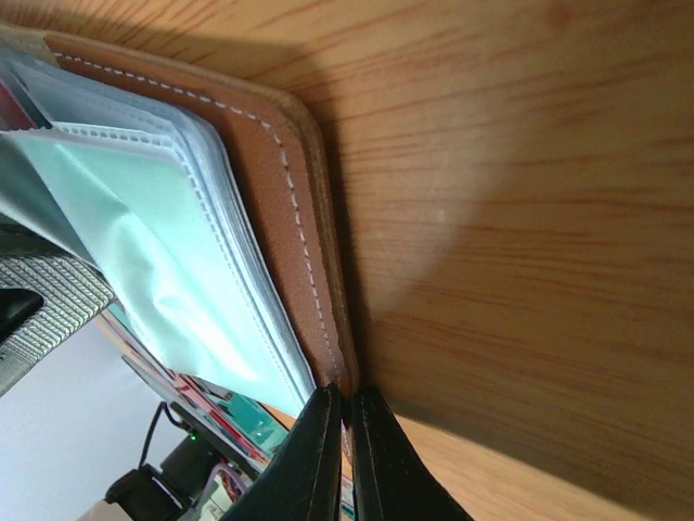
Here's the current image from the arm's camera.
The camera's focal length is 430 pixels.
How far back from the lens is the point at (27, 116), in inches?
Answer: The camera is 3.6 inches from the point at (27, 116).
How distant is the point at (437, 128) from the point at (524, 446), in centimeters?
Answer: Estimated: 5.5 centimeters.
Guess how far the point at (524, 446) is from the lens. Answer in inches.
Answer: About 2.7 inches.
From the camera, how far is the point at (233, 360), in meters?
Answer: Its depth is about 0.112 meters.
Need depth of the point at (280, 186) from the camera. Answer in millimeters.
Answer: The depth is 56 millimeters.
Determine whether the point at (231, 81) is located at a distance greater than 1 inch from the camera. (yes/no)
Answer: Yes
